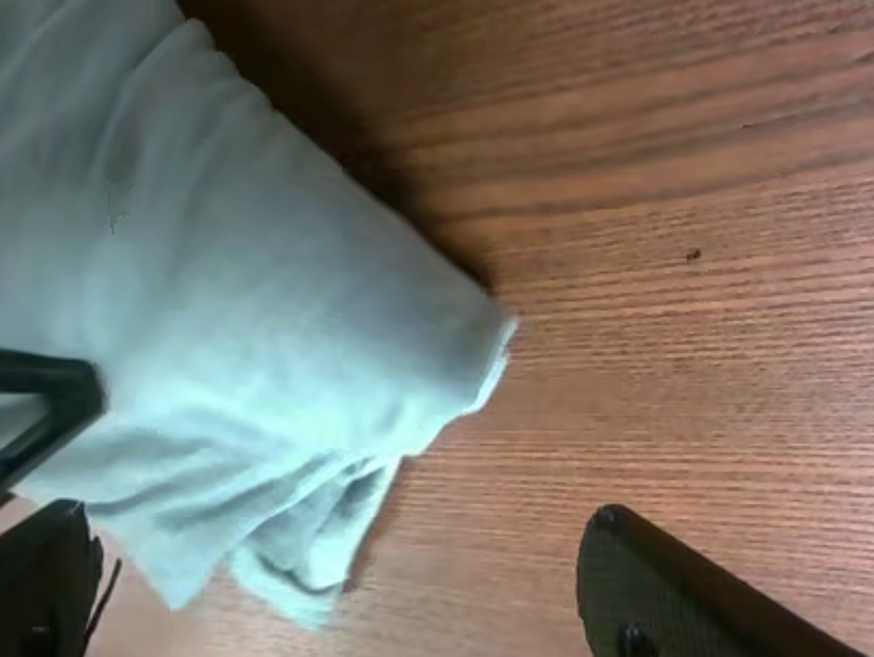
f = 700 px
You point straight at the teal cloth at x=173, y=250 after moving 4.2cm left and 0.4cm up.
